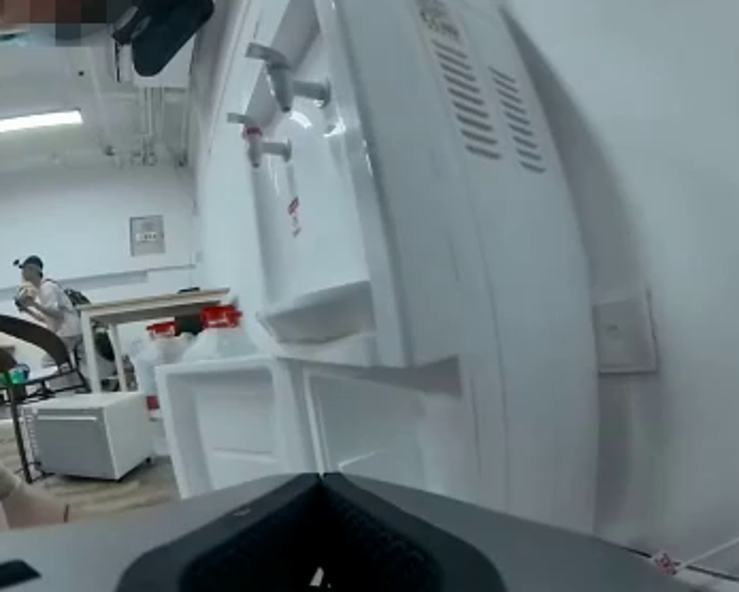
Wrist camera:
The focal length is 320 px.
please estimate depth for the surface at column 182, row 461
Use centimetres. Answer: About 49.6 centimetres
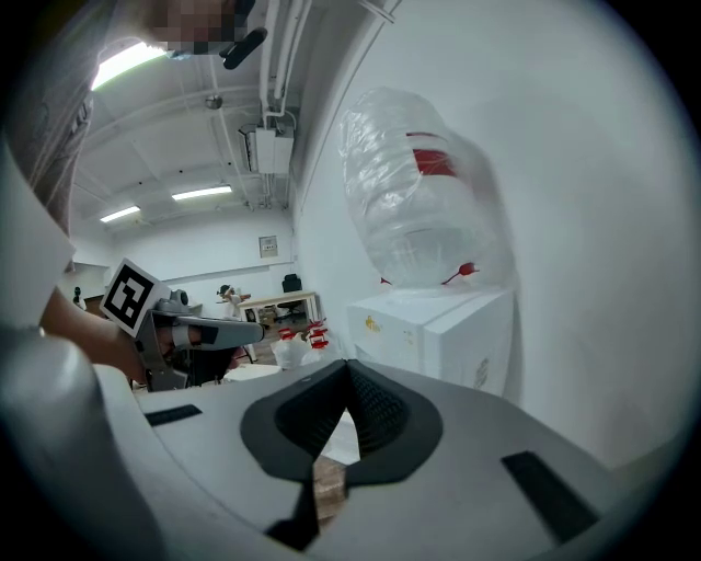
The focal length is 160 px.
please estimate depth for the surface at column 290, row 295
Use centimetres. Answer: About 213.3 centimetres
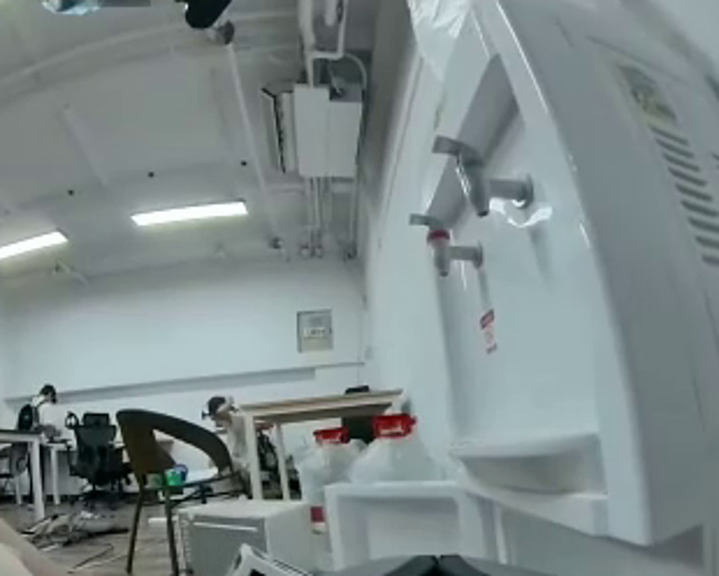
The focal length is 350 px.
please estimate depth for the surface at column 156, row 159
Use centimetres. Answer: About 368.9 centimetres
